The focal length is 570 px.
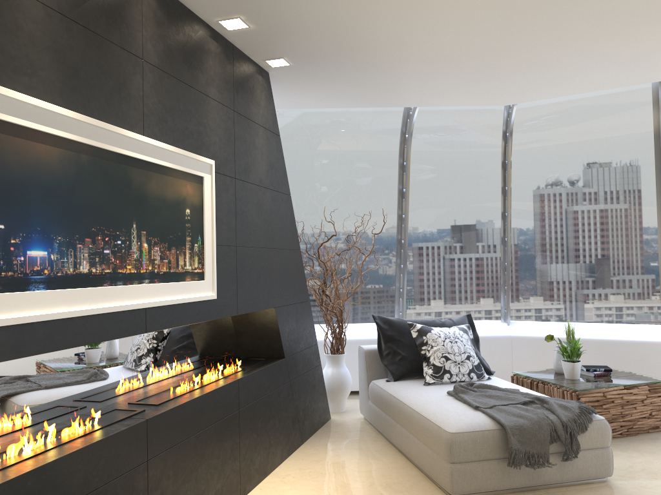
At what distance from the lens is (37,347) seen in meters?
2.07

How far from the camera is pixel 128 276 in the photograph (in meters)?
2.57

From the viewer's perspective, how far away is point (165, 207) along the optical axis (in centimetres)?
287

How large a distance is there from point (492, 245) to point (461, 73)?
287 cm

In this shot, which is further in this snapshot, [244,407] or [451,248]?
[451,248]

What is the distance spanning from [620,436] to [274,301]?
3.04 m

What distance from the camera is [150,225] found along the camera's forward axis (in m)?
2.74

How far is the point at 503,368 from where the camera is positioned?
6444 millimetres

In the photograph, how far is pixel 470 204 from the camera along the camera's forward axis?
661 cm

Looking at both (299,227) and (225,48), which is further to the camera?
(299,227)

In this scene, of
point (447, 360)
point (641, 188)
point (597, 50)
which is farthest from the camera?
point (641, 188)

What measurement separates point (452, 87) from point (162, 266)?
9.77 ft

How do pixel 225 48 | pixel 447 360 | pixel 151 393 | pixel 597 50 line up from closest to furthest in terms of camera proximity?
pixel 151 393
pixel 225 48
pixel 597 50
pixel 447 360

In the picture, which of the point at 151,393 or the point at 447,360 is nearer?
the point at 151,393

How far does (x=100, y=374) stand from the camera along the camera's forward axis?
2.93 metres

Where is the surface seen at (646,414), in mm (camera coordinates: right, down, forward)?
(2628, 1388, 4761)

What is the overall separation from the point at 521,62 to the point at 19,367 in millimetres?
3698

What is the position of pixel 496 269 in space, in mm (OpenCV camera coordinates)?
(1983, 266, 6830)

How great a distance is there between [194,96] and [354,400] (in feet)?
13.2

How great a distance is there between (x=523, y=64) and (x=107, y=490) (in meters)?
3.77

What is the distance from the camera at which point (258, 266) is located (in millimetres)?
3951

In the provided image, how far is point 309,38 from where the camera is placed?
3629mm

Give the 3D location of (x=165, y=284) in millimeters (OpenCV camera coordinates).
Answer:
(-817, 184, 2836)
